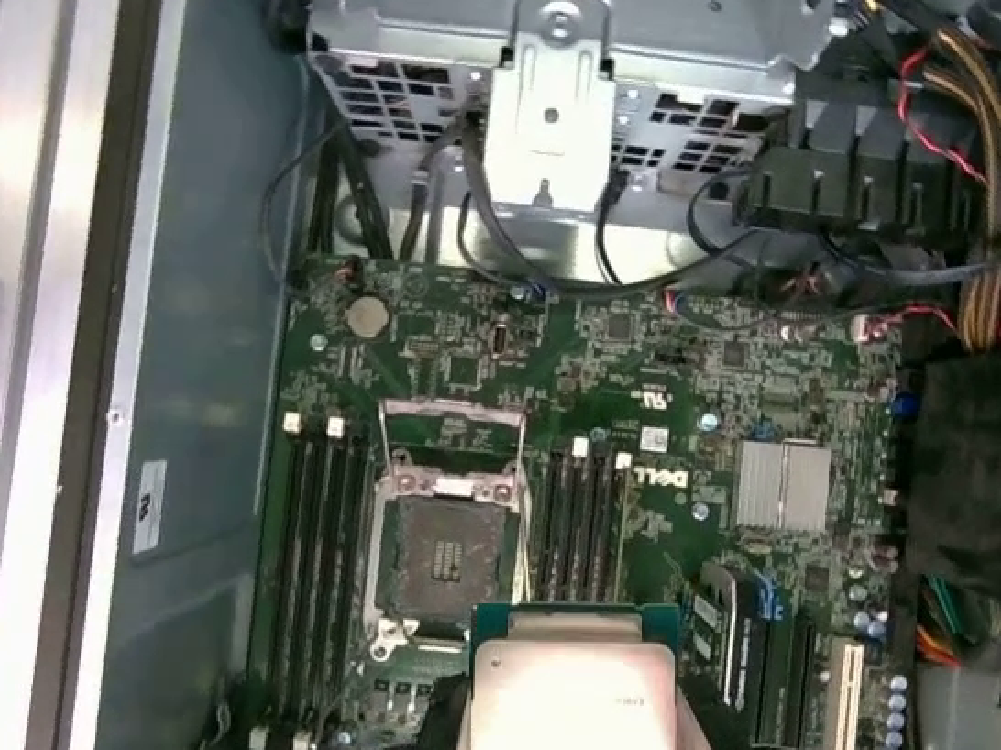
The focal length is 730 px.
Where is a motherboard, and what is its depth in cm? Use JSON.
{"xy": [484, 442], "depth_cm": 35.6}
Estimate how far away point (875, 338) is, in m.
0.362
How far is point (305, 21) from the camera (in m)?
0.298
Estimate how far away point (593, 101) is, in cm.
28.1
